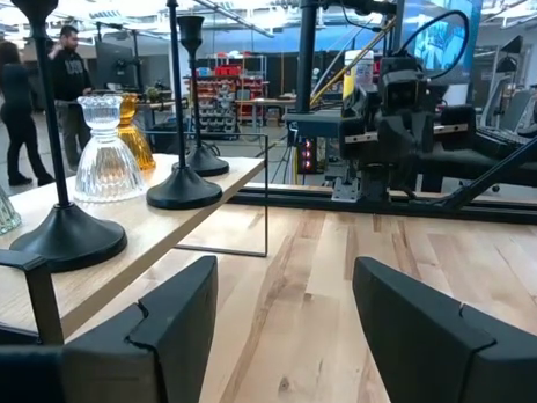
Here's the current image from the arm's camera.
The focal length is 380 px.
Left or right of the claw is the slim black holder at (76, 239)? left
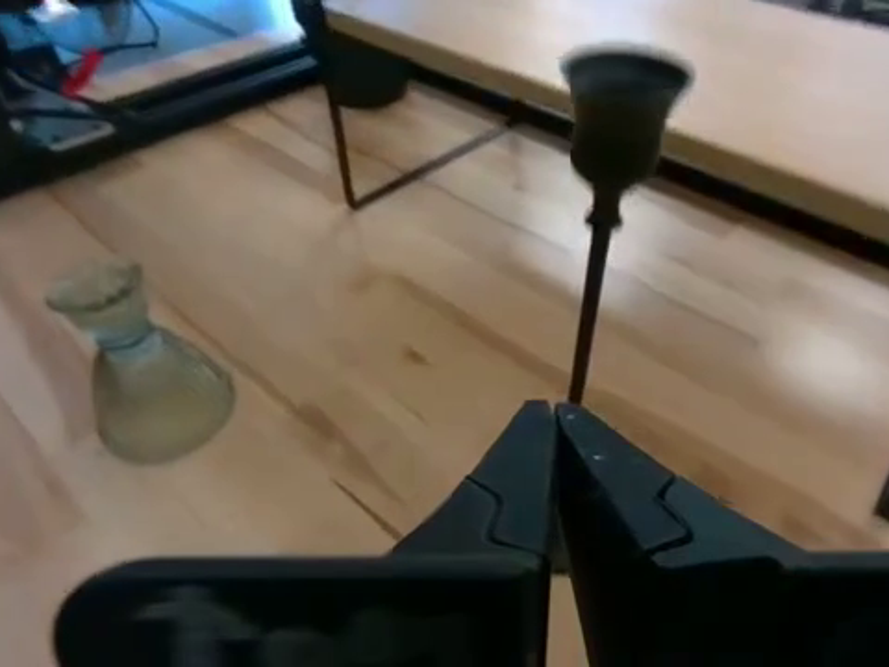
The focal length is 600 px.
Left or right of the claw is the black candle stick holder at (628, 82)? right
